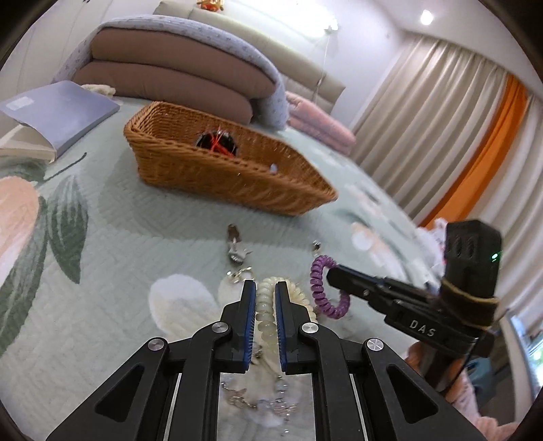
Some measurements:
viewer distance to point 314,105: 123 centimetres
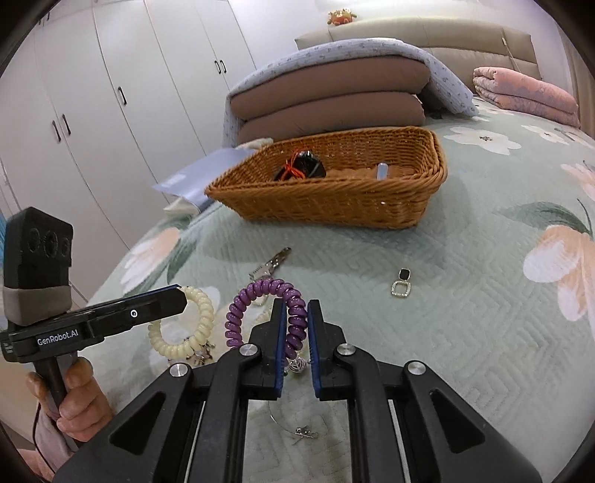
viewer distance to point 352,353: 8 centimetres
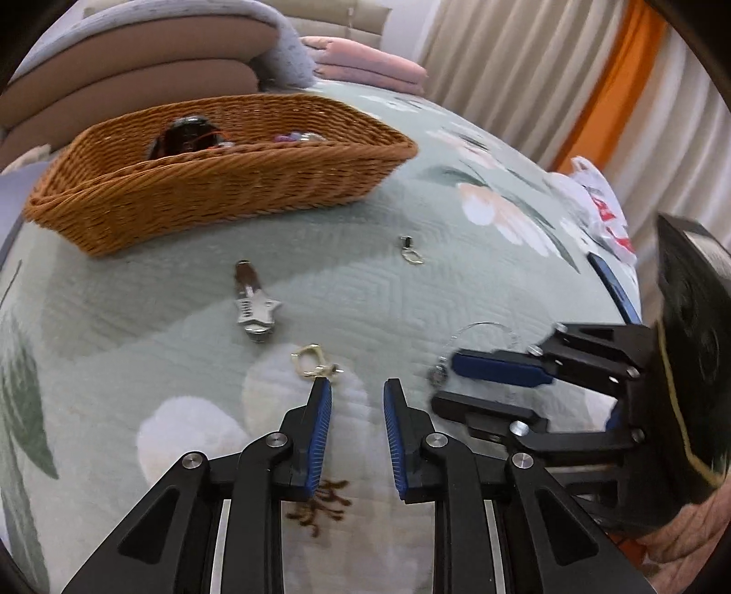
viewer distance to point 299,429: 8 centimetres
